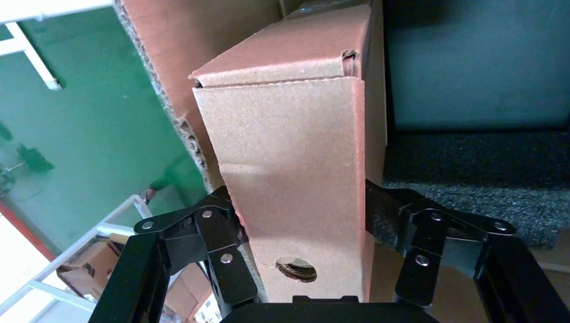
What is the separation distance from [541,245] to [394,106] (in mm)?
191

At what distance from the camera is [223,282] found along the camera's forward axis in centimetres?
8.6

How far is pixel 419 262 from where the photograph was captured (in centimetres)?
9.3

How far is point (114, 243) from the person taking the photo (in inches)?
59.30

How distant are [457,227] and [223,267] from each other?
89 millimetres

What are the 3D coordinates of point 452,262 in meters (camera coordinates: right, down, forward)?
(0.065, 0.038, 0.112)

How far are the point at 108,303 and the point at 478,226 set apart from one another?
0.13m

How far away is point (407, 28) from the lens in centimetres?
28.4

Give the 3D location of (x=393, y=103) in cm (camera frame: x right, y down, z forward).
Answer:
(12.2, -7.0, 33.1)

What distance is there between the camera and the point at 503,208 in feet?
0.83

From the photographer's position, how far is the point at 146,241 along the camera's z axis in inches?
4.12

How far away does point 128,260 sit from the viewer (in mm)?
96

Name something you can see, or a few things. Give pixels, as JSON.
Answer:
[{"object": "small box", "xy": [296, 169]}]

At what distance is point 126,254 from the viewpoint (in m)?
0.10
